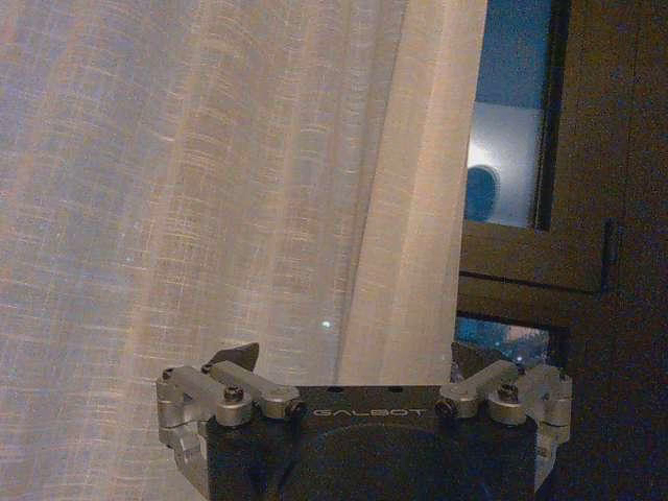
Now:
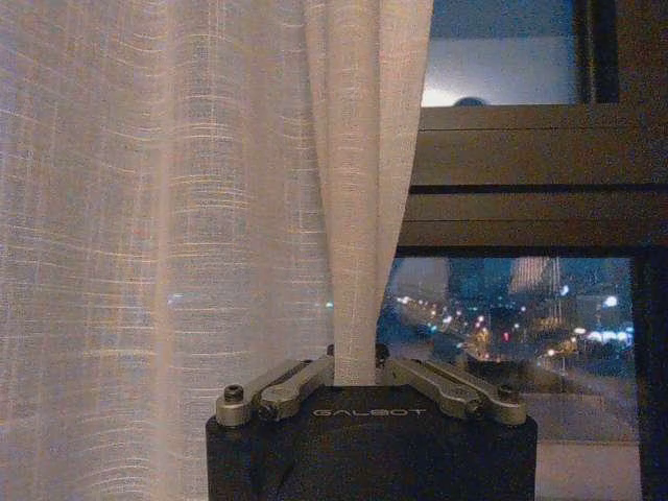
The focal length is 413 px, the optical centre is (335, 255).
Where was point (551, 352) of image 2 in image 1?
hidden
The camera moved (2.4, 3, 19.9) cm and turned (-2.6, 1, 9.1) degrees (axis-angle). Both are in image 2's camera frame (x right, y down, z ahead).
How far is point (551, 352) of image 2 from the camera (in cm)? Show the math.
In image 1: hidden, so can't triangulate
Depth ≈ 38.3 cm
